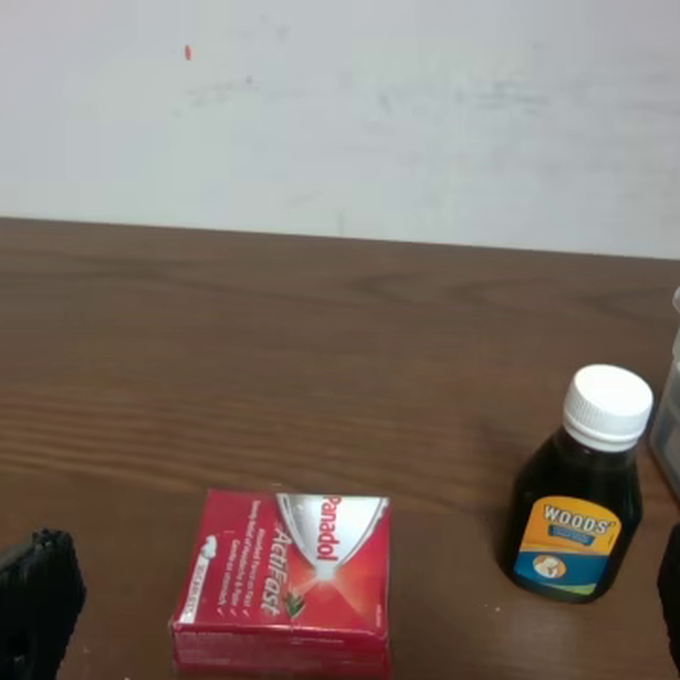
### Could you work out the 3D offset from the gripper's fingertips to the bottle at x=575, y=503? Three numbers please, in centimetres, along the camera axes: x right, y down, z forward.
[8.9, 3.1, 15.2]

